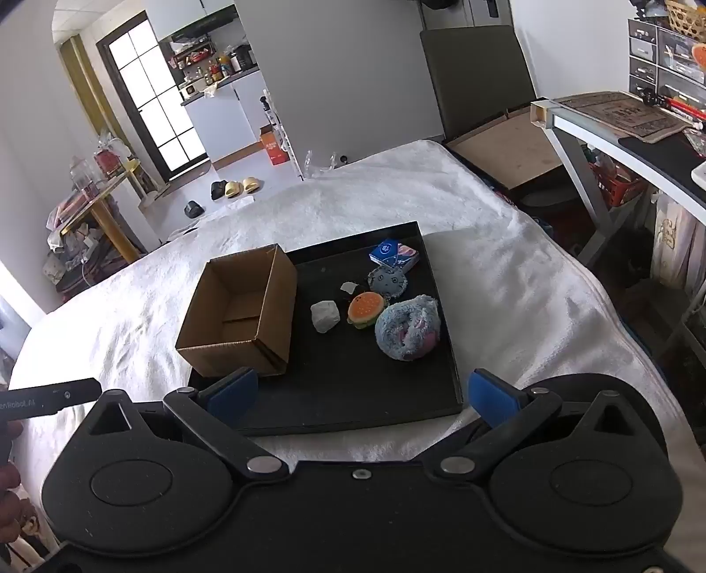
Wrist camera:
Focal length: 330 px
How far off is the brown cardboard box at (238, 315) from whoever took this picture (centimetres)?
53.6
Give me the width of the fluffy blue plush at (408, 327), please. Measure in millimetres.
82
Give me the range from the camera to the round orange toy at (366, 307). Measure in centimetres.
45.6
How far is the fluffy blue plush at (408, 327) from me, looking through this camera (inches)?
15.4
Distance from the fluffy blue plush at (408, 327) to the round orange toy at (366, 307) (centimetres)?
8.4
